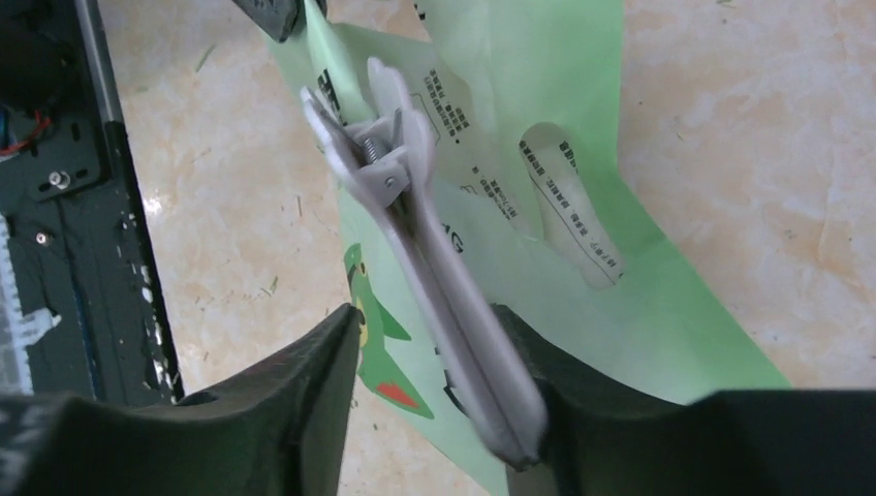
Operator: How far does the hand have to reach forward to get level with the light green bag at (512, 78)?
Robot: 0.082 m
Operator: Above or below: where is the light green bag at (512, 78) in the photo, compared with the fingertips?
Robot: above
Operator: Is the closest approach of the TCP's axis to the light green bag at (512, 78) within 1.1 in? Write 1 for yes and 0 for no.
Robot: 0
